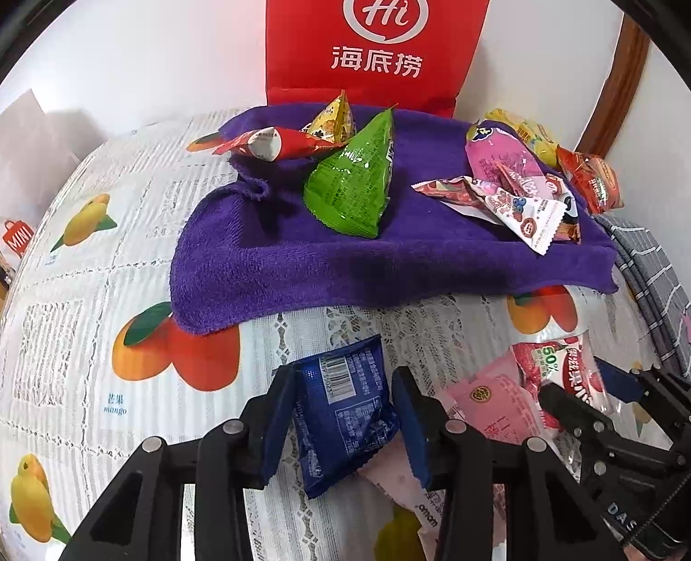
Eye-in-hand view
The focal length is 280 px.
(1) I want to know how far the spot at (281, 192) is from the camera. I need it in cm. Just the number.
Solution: 19.5
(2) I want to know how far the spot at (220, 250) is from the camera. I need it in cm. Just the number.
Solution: 11.7
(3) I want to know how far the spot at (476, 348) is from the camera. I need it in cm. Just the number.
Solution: 14.4
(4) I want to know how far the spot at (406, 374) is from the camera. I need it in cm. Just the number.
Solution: 10.4
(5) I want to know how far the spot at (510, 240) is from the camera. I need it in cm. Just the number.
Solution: 19.9
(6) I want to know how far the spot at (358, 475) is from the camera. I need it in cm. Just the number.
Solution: 10.1
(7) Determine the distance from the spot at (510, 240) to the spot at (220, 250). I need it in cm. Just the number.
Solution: 20.8
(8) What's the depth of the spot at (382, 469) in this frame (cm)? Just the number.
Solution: 9.4
